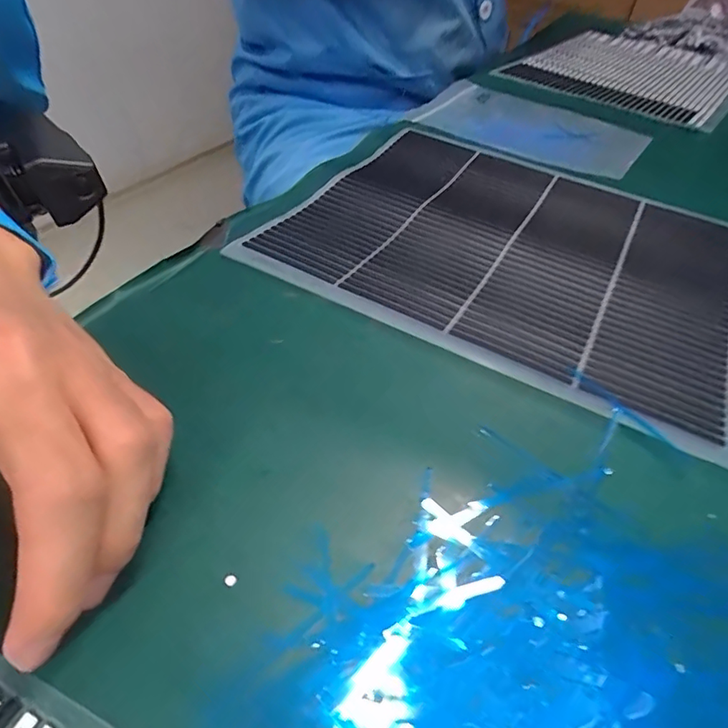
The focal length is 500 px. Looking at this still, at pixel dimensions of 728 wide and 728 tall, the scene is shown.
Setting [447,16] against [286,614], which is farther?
[447,16]

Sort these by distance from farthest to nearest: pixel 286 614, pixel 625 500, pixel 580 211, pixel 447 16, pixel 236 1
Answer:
pixel 236 1 → pixel 447 16 → pixel 580 211 → pixel 625 500 → pixel 286 614

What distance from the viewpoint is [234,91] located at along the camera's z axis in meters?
0.761

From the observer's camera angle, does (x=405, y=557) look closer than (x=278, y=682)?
No

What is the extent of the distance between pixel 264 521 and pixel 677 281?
1.037ft

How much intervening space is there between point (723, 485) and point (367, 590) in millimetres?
146

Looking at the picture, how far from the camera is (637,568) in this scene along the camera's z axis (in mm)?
173

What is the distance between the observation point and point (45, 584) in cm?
12.7

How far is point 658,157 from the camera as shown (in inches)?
19.38

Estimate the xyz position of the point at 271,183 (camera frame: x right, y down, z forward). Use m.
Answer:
(-0.120, -0.234, 0.655)

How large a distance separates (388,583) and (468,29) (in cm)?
66.7

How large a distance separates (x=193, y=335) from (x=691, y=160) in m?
0.467

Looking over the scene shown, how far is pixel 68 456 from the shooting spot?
0.424ft

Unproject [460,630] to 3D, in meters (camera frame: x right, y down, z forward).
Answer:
(0.029, 0.081, 0.154)

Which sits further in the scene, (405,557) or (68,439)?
(405,557)

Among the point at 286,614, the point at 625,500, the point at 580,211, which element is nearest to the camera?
the point at 286,614

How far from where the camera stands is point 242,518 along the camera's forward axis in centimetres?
17.5

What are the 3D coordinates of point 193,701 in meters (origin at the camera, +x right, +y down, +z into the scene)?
(-0.047, 0.093, 0.139)

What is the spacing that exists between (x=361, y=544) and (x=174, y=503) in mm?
66

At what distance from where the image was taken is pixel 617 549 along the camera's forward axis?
176mm

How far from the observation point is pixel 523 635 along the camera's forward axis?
154 mm

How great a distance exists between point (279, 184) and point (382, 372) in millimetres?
494

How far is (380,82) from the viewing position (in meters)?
0.639
